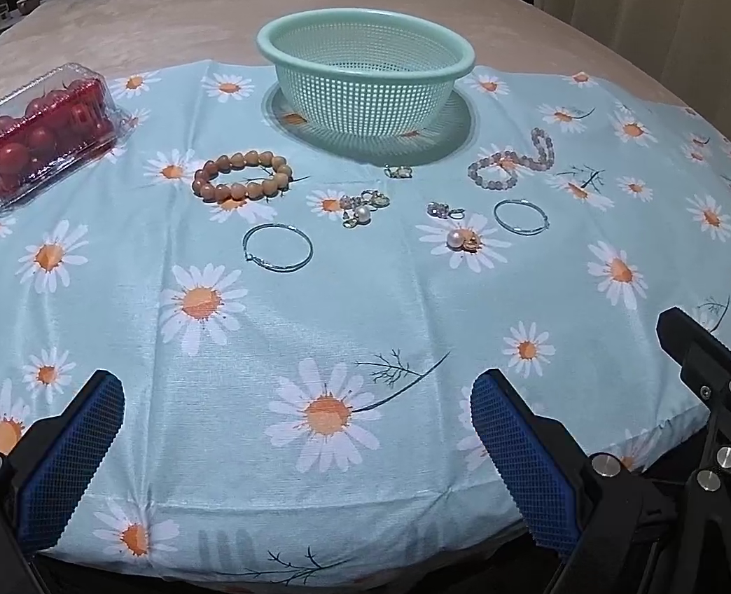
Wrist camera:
State how much farther from the camera the surface at (629, 12) is than the empty mint-green plastic basket at (365, 77). Give it in centimeters. Leave out the unit.
73.6
does the daisy-print blue cloth at (227, 357) sit closer to the lens than the surface at (426, 225) does
Write 1 for yes and 0 for no.
1
Of the surface at (640, 335) and the surface at (512, 227), which sits deeper in the scene?
surface at (512, 227)
Camera-to-surface at (23, 388) range (centimeters)? Leave out the unit.
20.0
How far away from the viewer does the surface at (335, 342) sit (centimeters)? Leave out the unit.
24.5
What is the depth value of the surface at (106, 349) (centimeters)? Leave out the unit.
22.5
